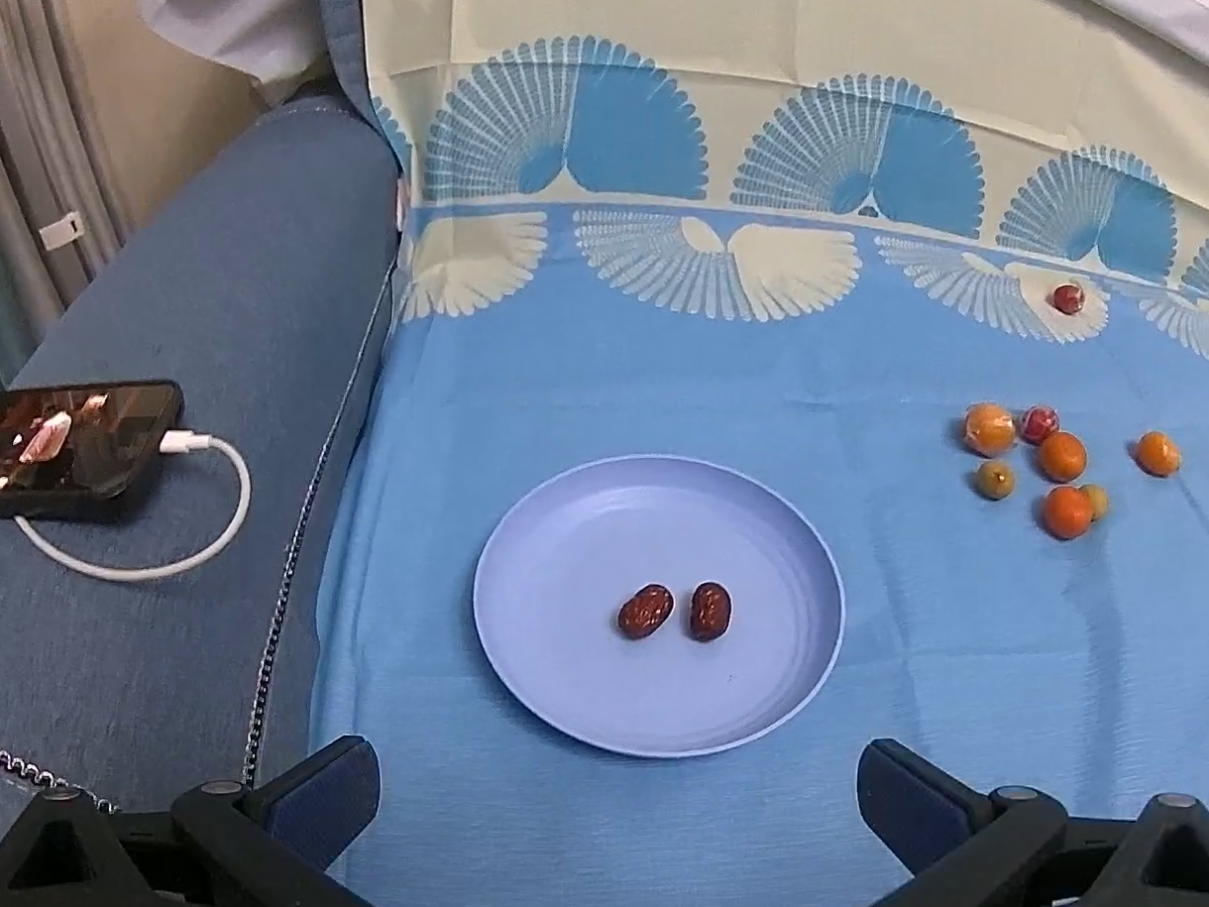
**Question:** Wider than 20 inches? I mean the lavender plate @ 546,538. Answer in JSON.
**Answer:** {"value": false}

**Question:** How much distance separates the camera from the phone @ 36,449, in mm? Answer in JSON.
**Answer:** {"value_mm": 245}

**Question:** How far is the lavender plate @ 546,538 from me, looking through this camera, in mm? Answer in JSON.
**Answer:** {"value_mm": 430}

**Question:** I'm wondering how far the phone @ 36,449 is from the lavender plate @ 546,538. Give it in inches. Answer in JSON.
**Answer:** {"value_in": 11.2}

